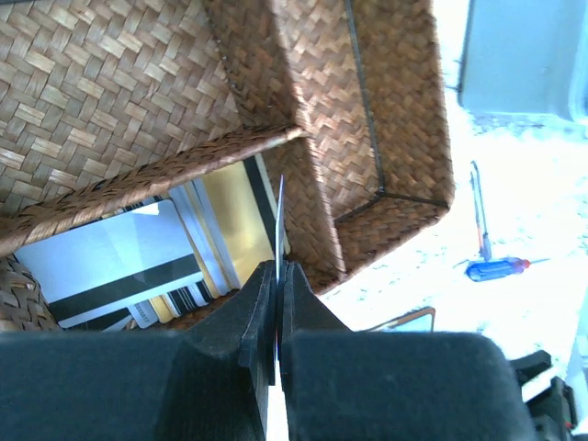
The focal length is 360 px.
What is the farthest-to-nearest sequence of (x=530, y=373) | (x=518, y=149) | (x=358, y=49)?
(x=518, y=149) → (x=530, y=373) → (x=358, y=49)

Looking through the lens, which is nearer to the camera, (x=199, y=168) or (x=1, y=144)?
(x=199, y=168)

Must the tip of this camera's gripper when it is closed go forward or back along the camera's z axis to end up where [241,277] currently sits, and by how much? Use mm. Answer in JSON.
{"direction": "forward", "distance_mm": 85}

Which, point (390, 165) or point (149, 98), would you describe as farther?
point (390, 165)

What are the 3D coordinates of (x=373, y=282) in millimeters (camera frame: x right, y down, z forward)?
(74, 55, 347)

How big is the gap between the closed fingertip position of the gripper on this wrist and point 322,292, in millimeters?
70

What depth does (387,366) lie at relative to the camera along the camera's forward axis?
1.25 inches

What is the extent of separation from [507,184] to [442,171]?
0.773 ft

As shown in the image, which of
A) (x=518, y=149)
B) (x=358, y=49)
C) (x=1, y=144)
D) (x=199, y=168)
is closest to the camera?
(x=199, y=168)

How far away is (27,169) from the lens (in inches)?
7.35

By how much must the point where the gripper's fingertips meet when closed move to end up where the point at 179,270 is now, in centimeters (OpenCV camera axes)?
(-6.3, 0.8, 6.4)

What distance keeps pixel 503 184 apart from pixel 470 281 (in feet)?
0.406

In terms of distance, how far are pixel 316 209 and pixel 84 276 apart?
134 millimetres

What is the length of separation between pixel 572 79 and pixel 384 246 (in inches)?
7.35

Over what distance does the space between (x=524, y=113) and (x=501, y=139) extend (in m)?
0.114

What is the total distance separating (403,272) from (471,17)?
0.253 meters

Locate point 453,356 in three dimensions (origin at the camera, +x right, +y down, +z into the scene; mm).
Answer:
(14, 12, 32)

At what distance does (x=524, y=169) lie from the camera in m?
0.448

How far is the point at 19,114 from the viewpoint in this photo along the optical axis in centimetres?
18.1

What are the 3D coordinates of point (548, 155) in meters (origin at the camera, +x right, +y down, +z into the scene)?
(0.333, -0.092, 0.472)

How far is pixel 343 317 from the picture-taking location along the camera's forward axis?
0.336m

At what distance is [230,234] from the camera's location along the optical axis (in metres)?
0.226

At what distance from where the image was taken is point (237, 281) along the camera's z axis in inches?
9.21

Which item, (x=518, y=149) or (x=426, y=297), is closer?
(x=426, y=297)

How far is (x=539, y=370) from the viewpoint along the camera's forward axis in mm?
364

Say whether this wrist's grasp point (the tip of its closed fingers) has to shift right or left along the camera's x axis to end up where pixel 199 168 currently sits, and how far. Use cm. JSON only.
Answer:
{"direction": "left", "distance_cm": 3.6}

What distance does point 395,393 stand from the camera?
0.099 feet
